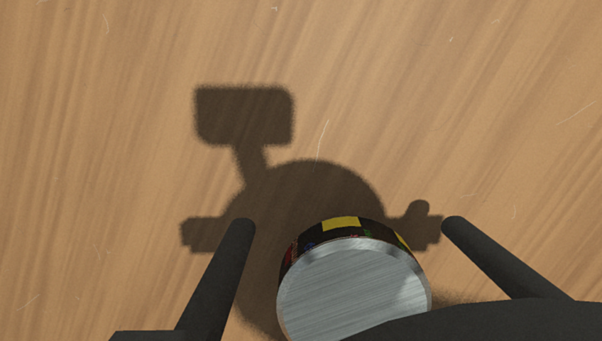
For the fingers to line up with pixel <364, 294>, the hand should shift 1.1 cm to the right.
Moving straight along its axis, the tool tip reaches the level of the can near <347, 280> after 0.6 cm.
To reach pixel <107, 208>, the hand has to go left.
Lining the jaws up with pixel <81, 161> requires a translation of 14.9 cm to the left and 2.4 cm up.
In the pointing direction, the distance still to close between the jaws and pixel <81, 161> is 3.9 cm.
